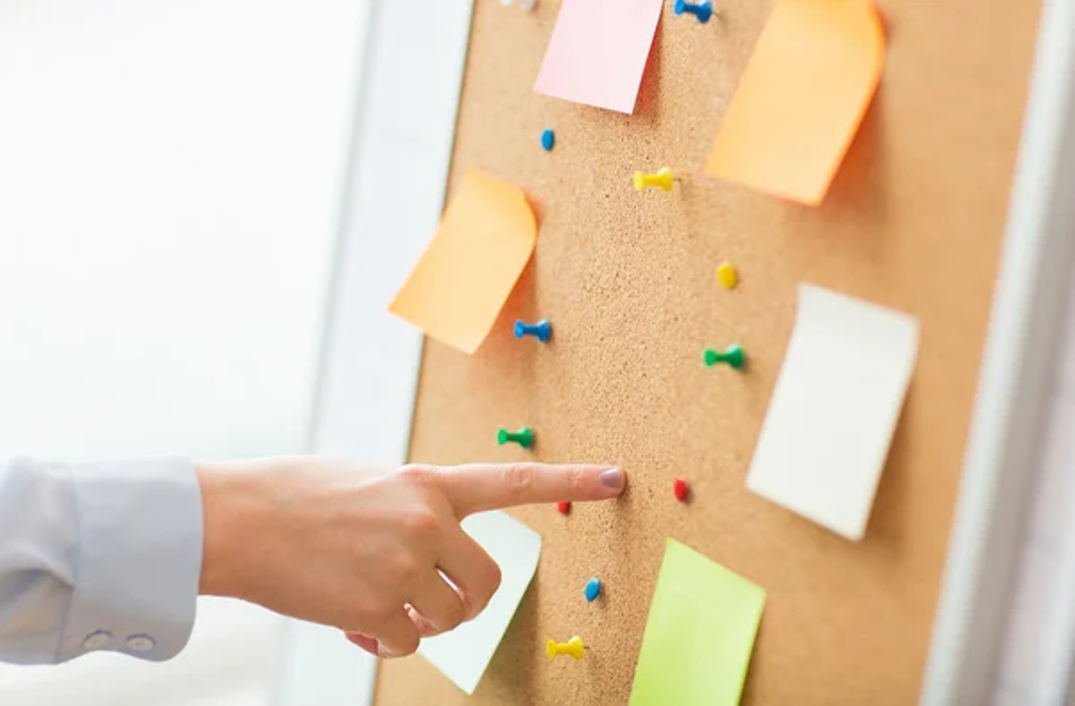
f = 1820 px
which one closer to camera, the jacket cuff at <135, 559> or the orange sticky note at <470, 262>? The closer one is the jacket cuff.
longest dimension the orange sticky note at <470, 262>
Report lengths in cm. Estimated 7.3 cm.
How long is the white sticky note at <835, 409> please? Report lengths in cm. Roughly 7.7 cm at its longest.
depth from camera for the white sticky note at <835, 409>
Report lengths in cm. That's 62.4 cm.
